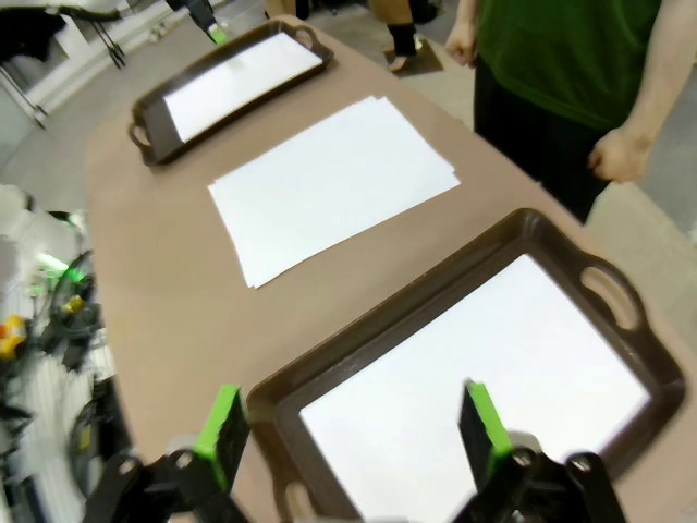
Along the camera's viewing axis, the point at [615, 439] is 0.29 m out.
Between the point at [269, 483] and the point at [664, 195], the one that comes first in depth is the point at [269, 483].
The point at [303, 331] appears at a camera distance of 0.43 m.
